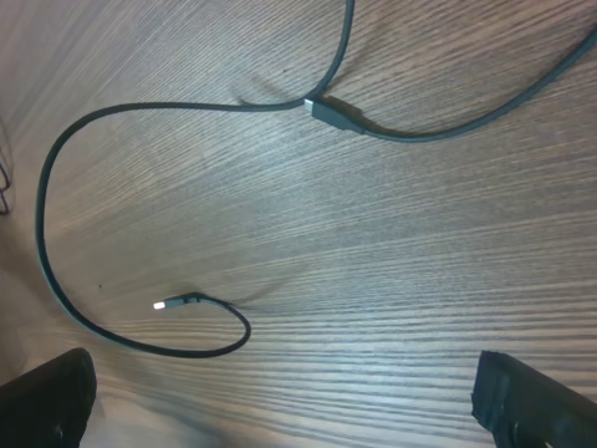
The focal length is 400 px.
Depth reading at the surface at x=575, y=82? A rough figure will do. Tell me briefly. 172mm from the camera.
delta depth the surface at x=322, y=357 vs the surface at x=593, y=46? A rough figure will do. Tell me briefly. Approximately 138mm.
Quick sanity check: the surface at x=184, y=428 more than 770mm out from the camera? no
how far between the surface at x=224, y=324 and the surface at x=230, y=96
A rough figure will do. Tell me briefly. 195mm
Out of the surface at x=230, y=96 and the surface at x=224, y=324, which is closer in? Tell me briefly. The surface at x=230, y=96, by the look of it.
depth of the surface at x=427, y=288
A rough figure will do. Answer in a sentence. It's 239mm away.
